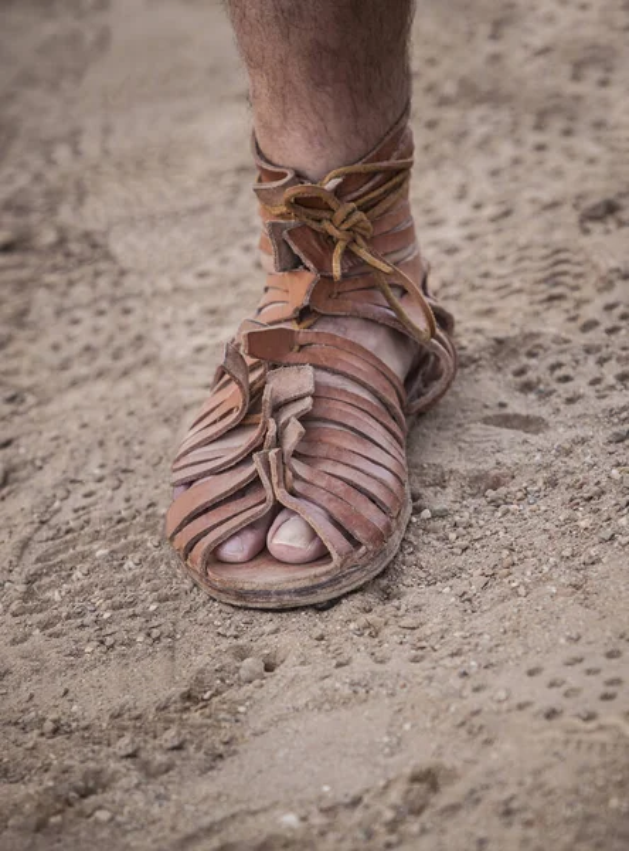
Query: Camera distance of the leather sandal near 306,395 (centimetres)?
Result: About 67.7 centimetres.
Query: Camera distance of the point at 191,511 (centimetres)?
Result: About 67.7 centimetres.
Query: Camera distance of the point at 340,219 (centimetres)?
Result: About 68.5 centimetres.
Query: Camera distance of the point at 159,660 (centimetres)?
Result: About 65.4 centimetres.
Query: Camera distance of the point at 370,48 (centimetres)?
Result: About 68.3 centimetres.
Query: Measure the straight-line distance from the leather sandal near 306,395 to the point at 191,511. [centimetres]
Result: Estimated: 7.3 centimetres.
